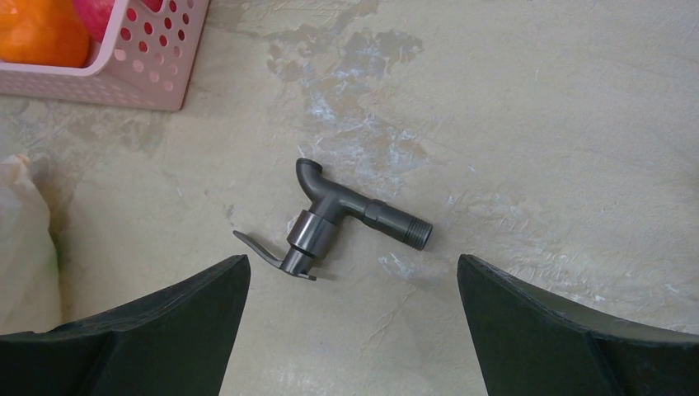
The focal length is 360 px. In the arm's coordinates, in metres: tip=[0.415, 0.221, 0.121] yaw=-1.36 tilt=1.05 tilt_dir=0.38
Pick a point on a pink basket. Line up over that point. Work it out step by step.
Pink basket: at (137, 73)
Spot straight below the gripper: (393, 271)
Offset right in the image ≈ -0.171 m
Offset up in the image ≈ 0.138 m
Image right, in the arm's axes = (cos(yaw), sin(yaw)) = (cos(-1.36), sin(-1.36)) = (0.209, -0.978)
Image up, in the arm's axes = (-sin(yaw), cos(yaw)) = (0.978, 0.209)
Move = offset right × image right + offset up × image up = -0.171 × (0.209, -0.978) + 0.138 × (0.978, 0.209) = (0.099, 0.196) m
Goal = tip + move = (0.415, 0.221) + (0.099, 0.196) = (0.514, 0.417) m
Distance to move = √(0.099² + 0.196²) = 0.220 m
Lined up already (within 0.02 m)? 0.220 ≥ 0.02, so no
